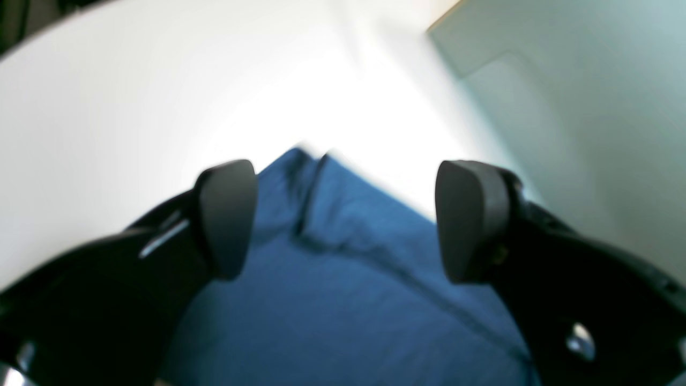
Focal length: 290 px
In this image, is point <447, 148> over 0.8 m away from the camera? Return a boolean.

False

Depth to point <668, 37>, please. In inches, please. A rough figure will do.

15 in

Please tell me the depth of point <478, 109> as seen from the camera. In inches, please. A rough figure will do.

22 in

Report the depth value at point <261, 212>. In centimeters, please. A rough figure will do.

26 cm

